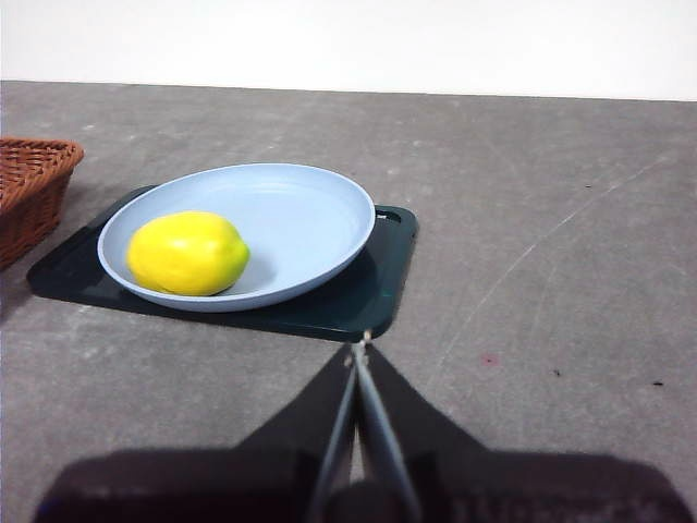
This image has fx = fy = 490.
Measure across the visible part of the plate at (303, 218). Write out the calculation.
Physical size ≈ 18.9 cm
Opposite edges: (98, 253), (374, 222)
Size in pixels = sqrt((374 - 98)^2 + (253 - 222)^2) = 278 px
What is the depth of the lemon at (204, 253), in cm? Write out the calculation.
Physical size ≈ 7.5 cm
Opposite edges: (128, 248), (248, 256)
Size in pixels = sqrt((248 - 128)^2 + (256 - 248)^2) = 120 px
Distance from the camera = focal length * physical size / size in pixels = 490 * 7.5 / 120 = 30.6 cm
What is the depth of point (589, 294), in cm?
33.4
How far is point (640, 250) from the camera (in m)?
0.376
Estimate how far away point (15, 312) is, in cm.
33.4
